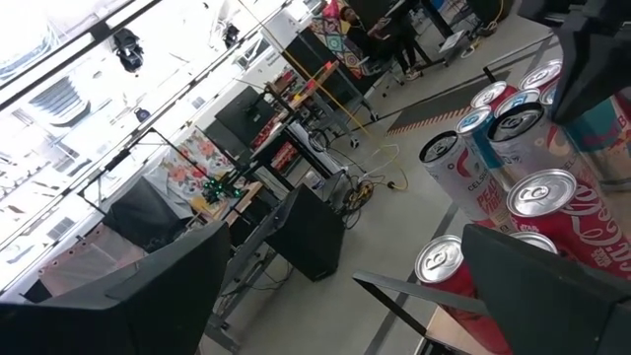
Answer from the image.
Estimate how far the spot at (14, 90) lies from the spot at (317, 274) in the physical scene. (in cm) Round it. Approximately 297 cm
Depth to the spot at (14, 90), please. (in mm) Approximately 2662 mm
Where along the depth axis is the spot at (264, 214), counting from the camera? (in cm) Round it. Approximately 296 cm
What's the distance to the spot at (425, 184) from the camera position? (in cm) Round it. Approximately 242 cm
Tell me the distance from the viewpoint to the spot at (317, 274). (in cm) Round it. Approximately 252 cm
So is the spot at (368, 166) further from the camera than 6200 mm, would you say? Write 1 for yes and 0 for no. 0
